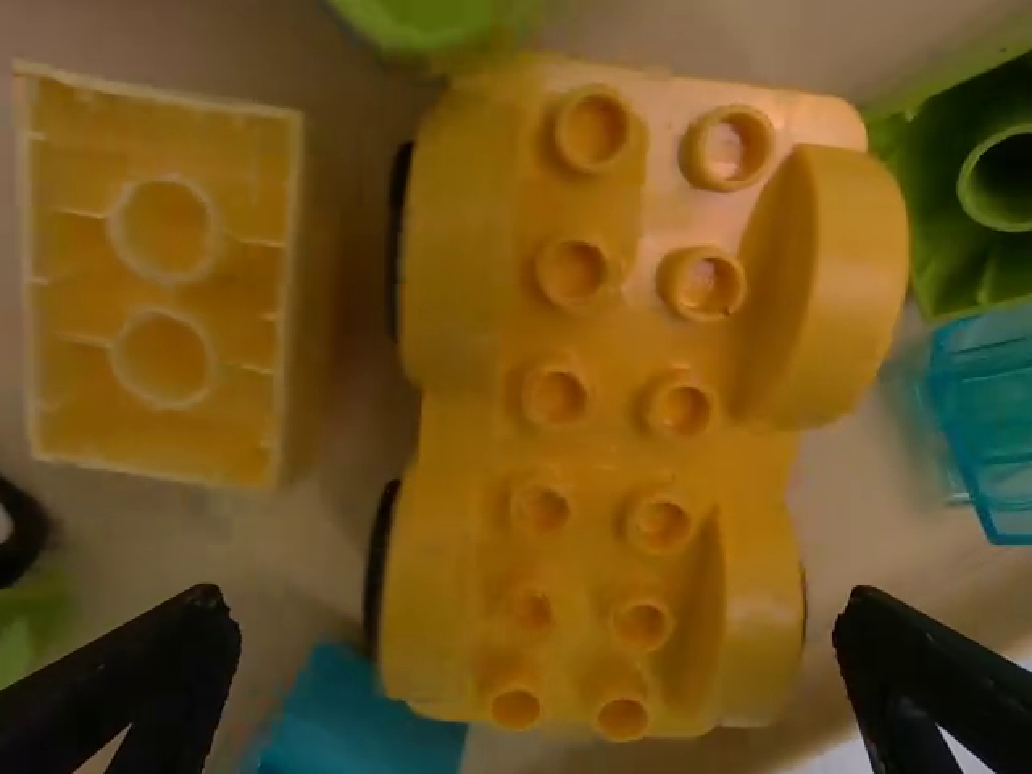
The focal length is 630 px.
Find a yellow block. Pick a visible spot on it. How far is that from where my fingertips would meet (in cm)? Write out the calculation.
Where the fingertips would meet: pixel (533, 621), depth: about 9.5 cm
Yellow block: pixel (234, 273), depth: about 7.8 cm
Ahead = object depth - fingertip depth = 7.8 - 9.5 = -1.7 cm
Right of the fingertips: about -3.7 cm
Down from the fingertips: about -4.9 cm
Total distance = sqrt(ahead^2 + right^2 + down^2) = sqrt((-1.7)^2 + (-3.7)^2 + (-4.9)^2) = 6.4 cm
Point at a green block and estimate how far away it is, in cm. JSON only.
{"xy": [968, 241], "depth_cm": 9.0}
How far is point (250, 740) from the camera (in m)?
0.12
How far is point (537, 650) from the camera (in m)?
0.09
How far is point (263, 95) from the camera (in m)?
0.09
